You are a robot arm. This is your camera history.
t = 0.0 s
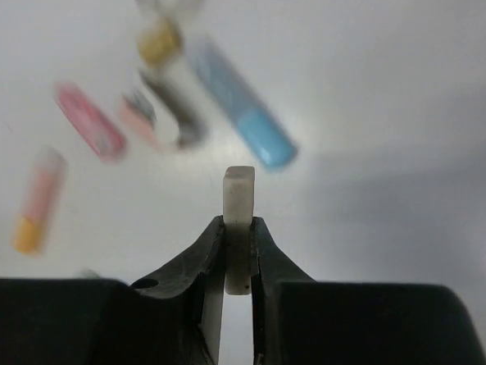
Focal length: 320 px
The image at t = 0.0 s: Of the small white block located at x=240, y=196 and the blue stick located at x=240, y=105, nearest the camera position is the small white block.
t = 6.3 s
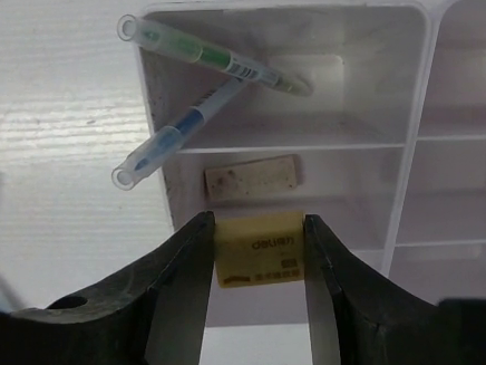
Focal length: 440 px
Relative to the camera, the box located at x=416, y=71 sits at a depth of 14.3 cm.
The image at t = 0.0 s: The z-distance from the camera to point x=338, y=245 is 23.3 cm.
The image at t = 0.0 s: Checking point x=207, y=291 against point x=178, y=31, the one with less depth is point x=207, y=291.
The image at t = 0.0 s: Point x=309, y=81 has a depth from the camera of 22.4 cm.
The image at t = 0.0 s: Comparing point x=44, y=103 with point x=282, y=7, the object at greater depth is point x=44, y=103.
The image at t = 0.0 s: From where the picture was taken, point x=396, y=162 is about 21.3 cm away.
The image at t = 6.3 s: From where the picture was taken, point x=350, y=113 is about 25.0 cm away.
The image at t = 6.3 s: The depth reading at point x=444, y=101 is 26.3 cm.
